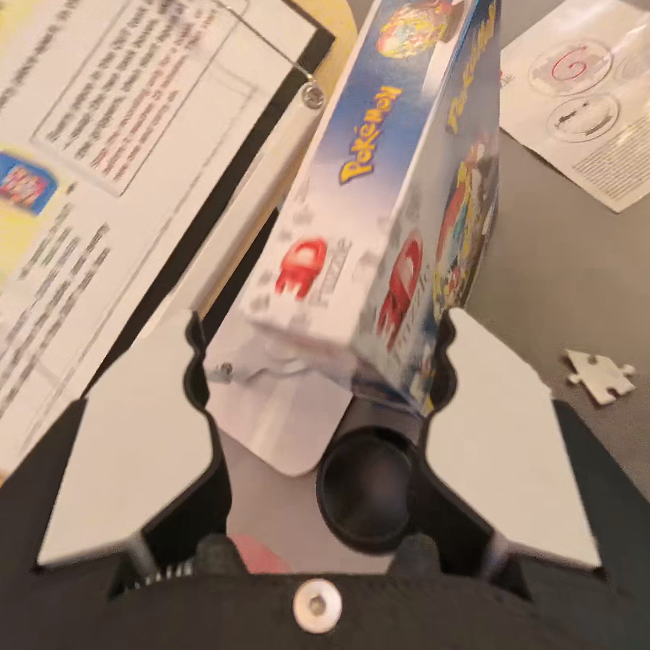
**Report the depth value at the spot at pixel column 378, row 73. Reply in plain English.**
Looks like 169 mm.

**Compute the depth of the spot at pixel column 417, row 498 in camera coordinates. Reply in plain English.**
Around 73 mm.

**checking depth order, the spot at pixel column 125, row 36 or the spot at pixel column 385, row 533 nearer the camera? Reply in plain English.**
The spot at pixel column 125, row 36 sits closer.

**Let me know the depth of the spot at pixel column 601, row 212. Reply in plain English.**
Its depth is about 301 mm.

